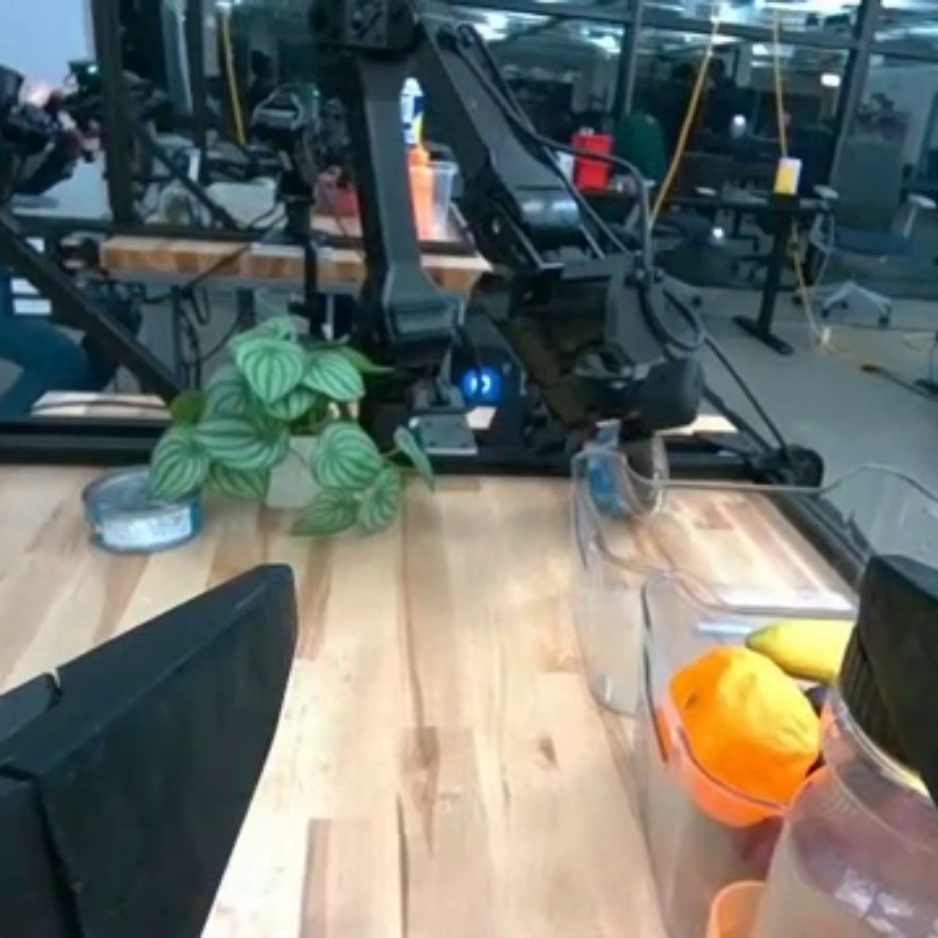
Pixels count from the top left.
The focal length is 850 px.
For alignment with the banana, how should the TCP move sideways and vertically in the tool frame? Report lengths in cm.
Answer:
Shift it 13.8 centimeters to the right and 18.3 centimeters down.
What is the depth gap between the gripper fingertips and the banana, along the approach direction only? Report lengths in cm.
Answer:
Approx. 28.4 centimeters.
